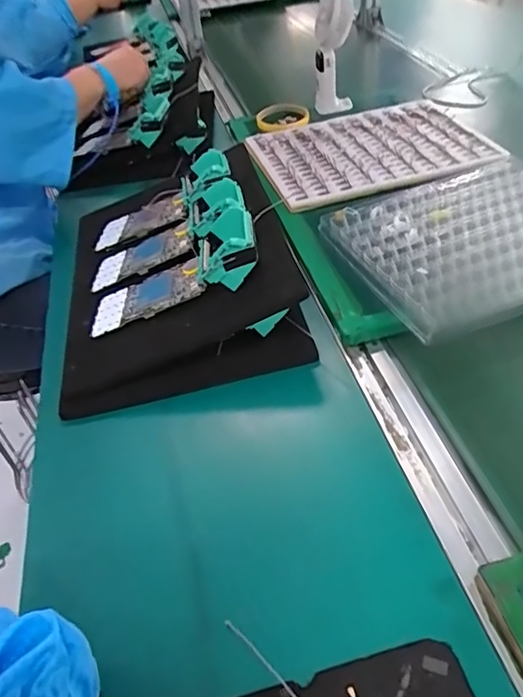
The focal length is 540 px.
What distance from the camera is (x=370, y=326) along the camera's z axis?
537 mm

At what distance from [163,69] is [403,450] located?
92.7cm

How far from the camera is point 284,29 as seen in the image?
88.35 inches

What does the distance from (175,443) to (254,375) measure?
0.100 metres

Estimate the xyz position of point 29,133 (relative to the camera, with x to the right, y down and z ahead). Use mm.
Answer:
(-366, -339, 848)

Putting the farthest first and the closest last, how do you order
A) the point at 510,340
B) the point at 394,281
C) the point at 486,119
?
the point at 486,119, the point at 394,281, the point at 510,340

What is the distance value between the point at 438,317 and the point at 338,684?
32.9 centimetres

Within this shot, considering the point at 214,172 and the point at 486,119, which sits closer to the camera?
the point at 214,172

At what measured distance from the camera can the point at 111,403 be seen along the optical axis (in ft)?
1.706

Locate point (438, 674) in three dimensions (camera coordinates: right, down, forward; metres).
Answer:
(0.103, 0.190, 0.313)

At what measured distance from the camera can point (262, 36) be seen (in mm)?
2254

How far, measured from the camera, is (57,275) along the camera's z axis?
0.919 meters

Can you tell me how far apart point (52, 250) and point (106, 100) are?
280 millimetres

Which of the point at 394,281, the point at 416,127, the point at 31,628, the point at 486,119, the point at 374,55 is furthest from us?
the point at 374,55

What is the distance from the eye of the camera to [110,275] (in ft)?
2.071

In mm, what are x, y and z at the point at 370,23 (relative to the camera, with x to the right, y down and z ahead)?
(309, -920, 1525)

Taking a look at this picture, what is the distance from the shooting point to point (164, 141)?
0.952 m

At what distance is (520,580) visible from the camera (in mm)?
336

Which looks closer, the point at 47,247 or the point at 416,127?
the point at 416,127

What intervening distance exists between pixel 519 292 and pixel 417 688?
14.71 inches

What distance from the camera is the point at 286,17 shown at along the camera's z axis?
86.05 inches

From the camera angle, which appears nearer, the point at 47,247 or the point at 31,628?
the point at 31,628

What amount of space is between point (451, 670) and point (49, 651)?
229mm
